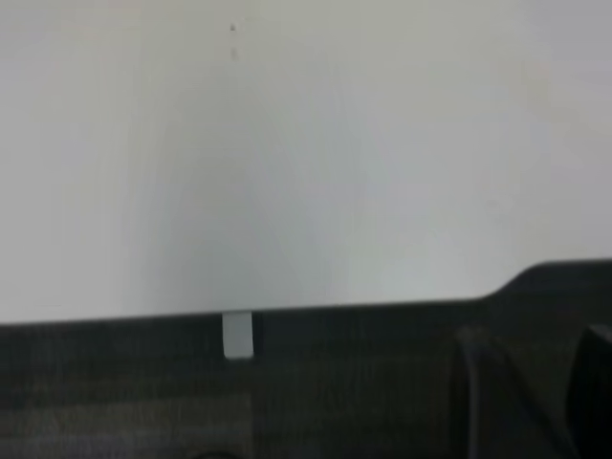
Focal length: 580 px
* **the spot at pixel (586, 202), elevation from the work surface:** 0.0 centimetres.
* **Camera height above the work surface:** 44.8 centimetres.
